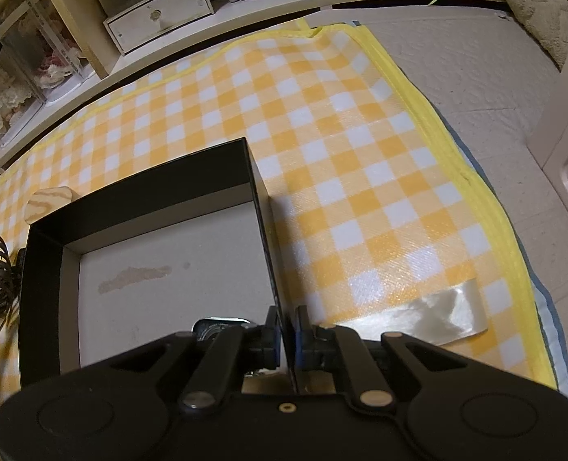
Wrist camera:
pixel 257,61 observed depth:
0.283 m
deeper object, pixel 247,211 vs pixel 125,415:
pixel 247,211
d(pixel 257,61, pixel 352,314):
0.261 m
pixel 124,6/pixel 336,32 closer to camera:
pixel 336,32
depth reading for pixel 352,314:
0.179 m
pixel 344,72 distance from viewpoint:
0.261 m
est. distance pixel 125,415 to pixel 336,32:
0.341 m
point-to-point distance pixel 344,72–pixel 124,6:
0.412 m
